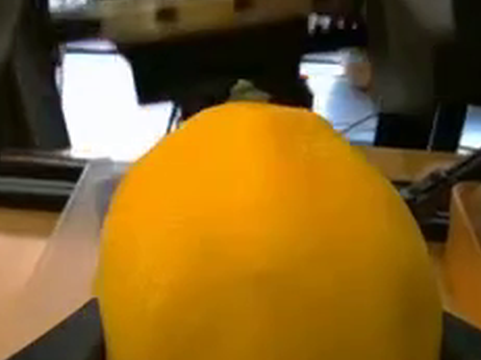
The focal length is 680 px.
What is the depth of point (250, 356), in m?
0.07
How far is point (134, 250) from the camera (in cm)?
8.3
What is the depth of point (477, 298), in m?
0.47
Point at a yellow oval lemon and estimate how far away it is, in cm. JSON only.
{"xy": [267, 284], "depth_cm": 7.5}
